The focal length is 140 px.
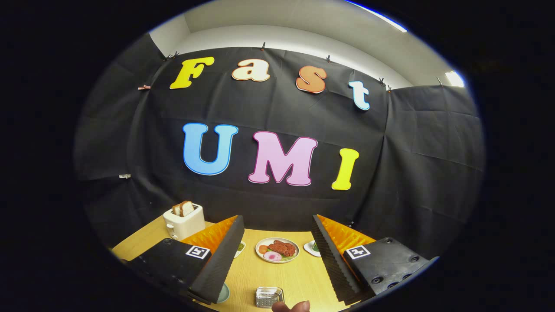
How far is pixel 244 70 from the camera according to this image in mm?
616

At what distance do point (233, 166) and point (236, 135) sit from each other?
18.3 cm

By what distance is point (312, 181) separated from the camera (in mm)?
776

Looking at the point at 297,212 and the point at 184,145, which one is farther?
the point at 297,212

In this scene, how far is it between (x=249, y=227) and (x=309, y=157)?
0.598 m

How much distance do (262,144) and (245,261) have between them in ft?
2.098

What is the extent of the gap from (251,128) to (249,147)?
10.8cm

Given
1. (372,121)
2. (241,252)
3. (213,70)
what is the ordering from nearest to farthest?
(241,252) < (213,70) < (372,121)

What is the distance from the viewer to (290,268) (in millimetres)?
415

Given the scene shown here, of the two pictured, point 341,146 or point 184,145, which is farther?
point 341,146

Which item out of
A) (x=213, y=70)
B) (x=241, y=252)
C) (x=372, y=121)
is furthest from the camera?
(x=372, y=121)

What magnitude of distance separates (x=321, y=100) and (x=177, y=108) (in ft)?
2.704

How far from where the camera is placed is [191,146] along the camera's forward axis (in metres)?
0.652

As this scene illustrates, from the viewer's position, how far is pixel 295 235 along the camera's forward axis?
69.7cm

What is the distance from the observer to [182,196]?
68.8 centimetres

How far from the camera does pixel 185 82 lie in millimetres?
571

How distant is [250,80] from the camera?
2.092 ft

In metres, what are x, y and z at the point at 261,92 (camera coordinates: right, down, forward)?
(-0.103, -0.414, 0.660)

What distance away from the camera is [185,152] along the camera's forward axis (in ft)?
2.137

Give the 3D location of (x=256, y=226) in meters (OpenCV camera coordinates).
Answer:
(-0.154, 0.452, 0.775)

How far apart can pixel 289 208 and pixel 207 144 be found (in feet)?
1.991

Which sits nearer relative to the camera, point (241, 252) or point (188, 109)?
point (241, 252)

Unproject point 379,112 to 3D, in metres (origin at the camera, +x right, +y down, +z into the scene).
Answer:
(0.698, -0.407, 0.778)
